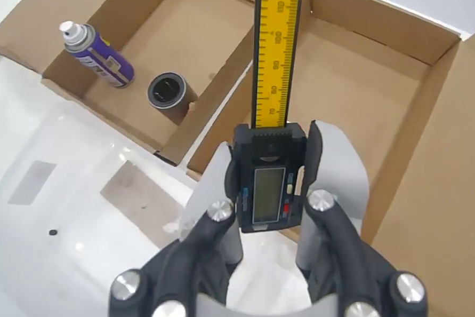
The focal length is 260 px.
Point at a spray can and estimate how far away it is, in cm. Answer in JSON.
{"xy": [98, 57], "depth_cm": 32.2}
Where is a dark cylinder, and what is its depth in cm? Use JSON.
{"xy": [168, 90], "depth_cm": 32.6}
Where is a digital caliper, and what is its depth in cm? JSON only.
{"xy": [275, 12], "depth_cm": 8.8}
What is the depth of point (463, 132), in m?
0.290
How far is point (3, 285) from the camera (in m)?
0.227
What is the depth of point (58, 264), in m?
0.322
